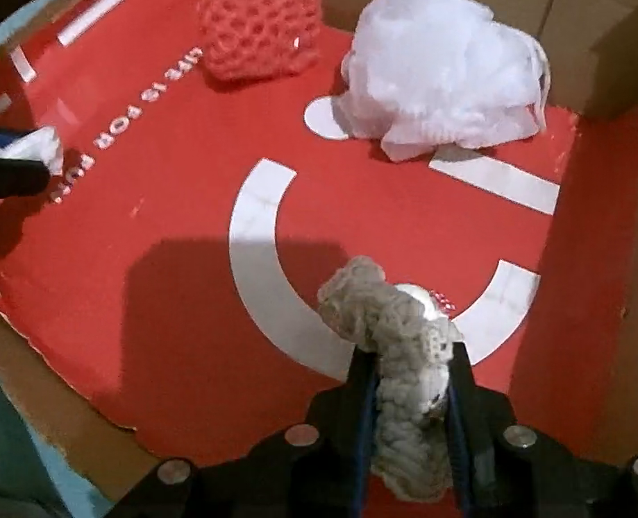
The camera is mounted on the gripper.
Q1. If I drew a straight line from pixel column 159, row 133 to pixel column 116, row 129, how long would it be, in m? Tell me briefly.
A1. The estimated distance from pixel column 116, row 129 to pixel column 159, row 133 is 0.034 m.

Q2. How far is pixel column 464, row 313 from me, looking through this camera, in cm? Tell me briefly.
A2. The camera sees pixel column 464, row 313 at a depth of 15.8 cm.

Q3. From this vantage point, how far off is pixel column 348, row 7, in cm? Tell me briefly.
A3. Looking through the camera, pixel column 348, row 7 is about 23.6 cm away.

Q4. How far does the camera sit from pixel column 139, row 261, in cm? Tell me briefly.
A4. The estimated depth of pixel column 139, row 261 from the camera is 17.8 cm.

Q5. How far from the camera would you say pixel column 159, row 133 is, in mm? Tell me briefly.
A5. The range from the camera to pixel column 159, row 133 is 218 mm.

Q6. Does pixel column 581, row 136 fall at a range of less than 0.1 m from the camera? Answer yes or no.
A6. No.

